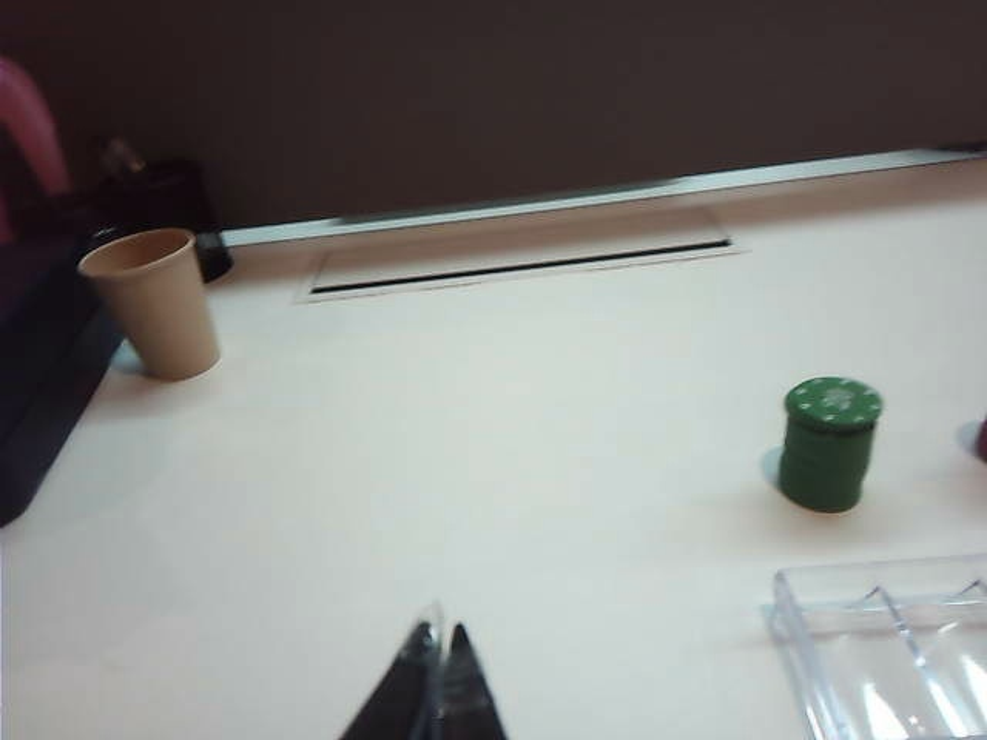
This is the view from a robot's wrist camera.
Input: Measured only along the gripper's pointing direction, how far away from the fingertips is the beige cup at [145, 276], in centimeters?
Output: Roughly 36.7 cm.
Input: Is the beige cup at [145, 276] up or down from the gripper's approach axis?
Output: Down.
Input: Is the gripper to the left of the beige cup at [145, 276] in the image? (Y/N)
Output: N.
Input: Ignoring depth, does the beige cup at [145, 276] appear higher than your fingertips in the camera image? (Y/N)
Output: Y.
